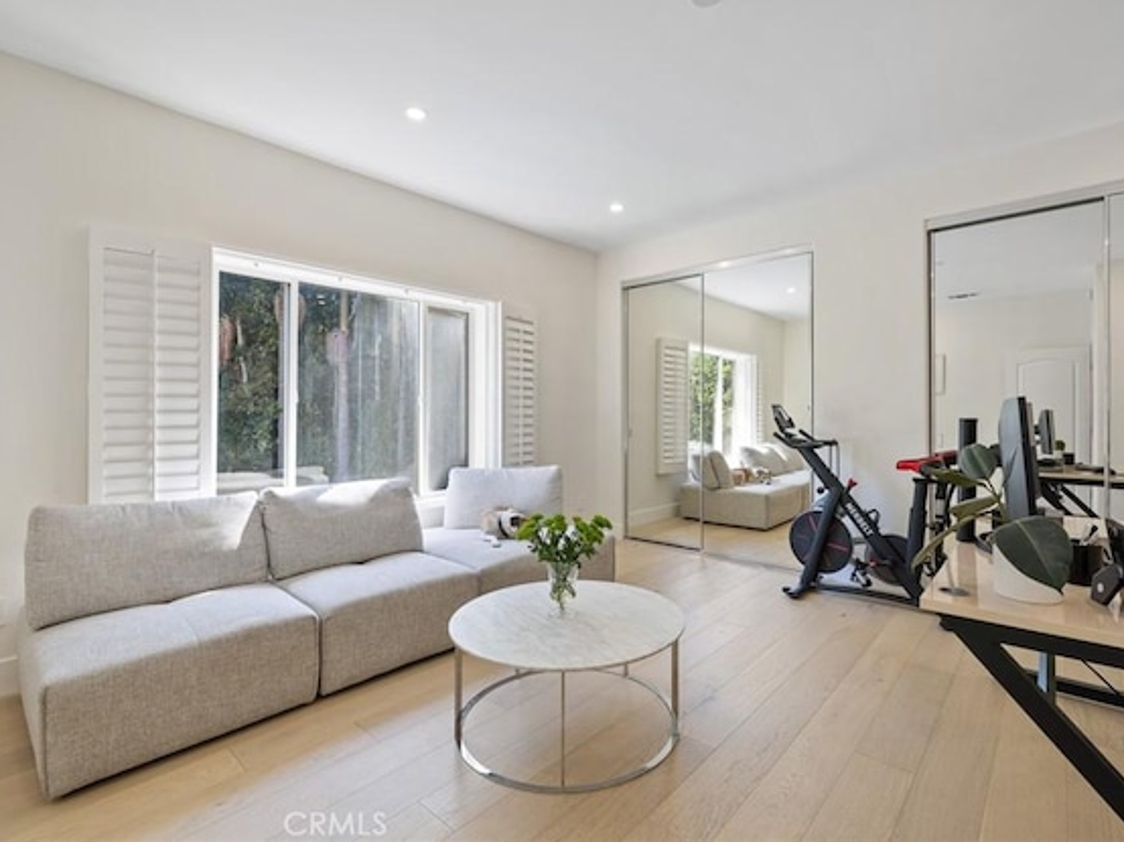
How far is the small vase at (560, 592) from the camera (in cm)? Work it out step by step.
Edges: (562, 563), (562, 615)
Real span ≈ 20.7 cm
Span in the image = 615 - 563 = 52 px
Focal length ≈ 560 px
Distance from the camera = focal length * real span / span in the image = 560 * 20.7 / 52 = 222.9 cm
